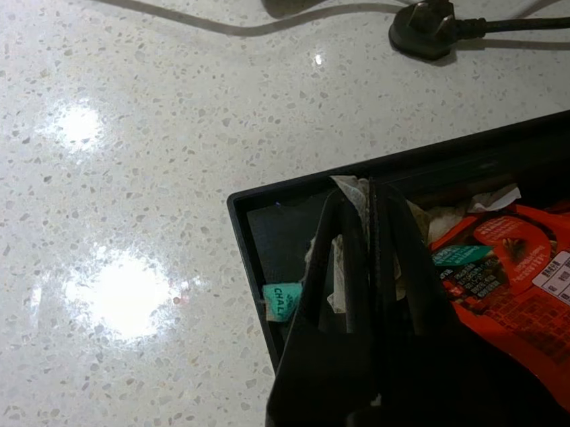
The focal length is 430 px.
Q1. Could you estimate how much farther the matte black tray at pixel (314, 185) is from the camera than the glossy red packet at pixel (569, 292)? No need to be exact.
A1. Depth difference is 10 centimeters.

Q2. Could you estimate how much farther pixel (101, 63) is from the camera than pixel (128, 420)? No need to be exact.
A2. Depth difference is 4 centimeters.

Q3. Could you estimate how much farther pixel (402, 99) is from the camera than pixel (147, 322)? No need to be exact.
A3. Depth difference is 4 centimeters.

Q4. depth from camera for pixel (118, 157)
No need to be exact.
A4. Maybe 23 centimeters.

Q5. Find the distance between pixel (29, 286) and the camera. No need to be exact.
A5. Close to 22 centimeters.

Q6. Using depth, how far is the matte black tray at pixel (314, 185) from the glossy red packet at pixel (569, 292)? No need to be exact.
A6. ~12 centimeters

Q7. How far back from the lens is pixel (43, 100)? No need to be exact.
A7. Depth: 24 centimeters.

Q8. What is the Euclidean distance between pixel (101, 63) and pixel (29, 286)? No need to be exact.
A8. That's roughly 12 centimeters.

